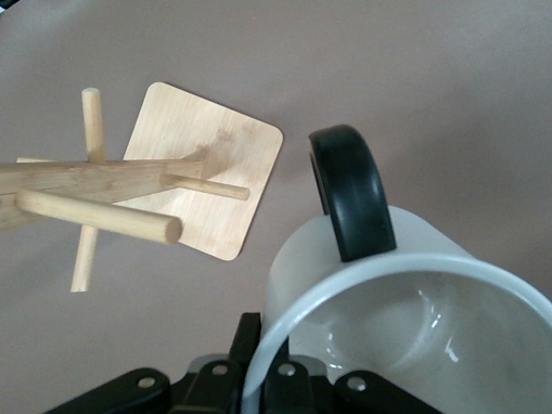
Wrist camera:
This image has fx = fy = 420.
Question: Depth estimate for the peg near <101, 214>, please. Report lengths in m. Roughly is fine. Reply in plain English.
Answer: About 0.16 m.

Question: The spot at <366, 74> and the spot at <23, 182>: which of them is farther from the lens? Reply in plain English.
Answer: It's the spot at <366, 74>.

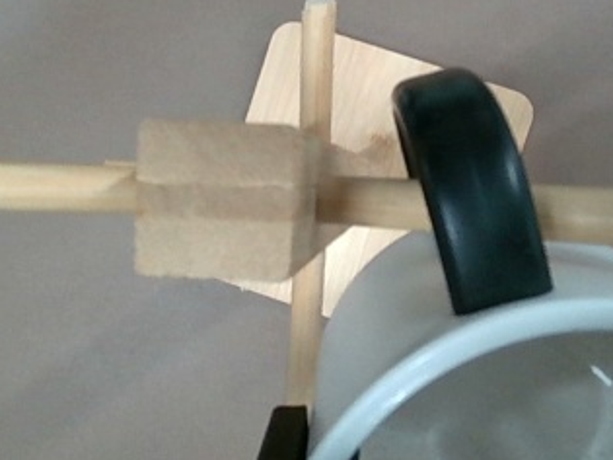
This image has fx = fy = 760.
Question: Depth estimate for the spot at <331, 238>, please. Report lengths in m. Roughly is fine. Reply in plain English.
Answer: About 0.14 m.

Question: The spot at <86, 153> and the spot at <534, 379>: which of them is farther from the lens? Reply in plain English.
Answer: It's the spot at <86, 153>.

